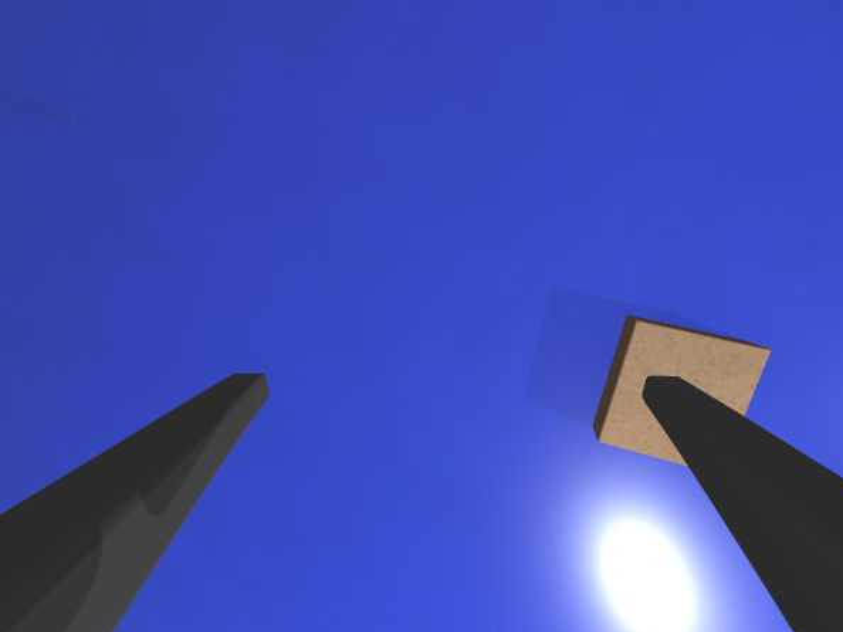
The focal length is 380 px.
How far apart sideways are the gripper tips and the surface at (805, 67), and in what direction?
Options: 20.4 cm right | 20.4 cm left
20.4 cm right
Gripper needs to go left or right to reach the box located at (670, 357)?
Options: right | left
right
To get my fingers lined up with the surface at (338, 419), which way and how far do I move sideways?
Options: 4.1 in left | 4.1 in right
4.1 in left
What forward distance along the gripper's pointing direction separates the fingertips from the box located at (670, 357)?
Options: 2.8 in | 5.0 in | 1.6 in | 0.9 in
5.0 in
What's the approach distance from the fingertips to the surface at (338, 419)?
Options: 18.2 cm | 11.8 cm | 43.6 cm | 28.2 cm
18.2 cm
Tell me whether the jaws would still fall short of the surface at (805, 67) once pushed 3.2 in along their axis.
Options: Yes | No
Yes
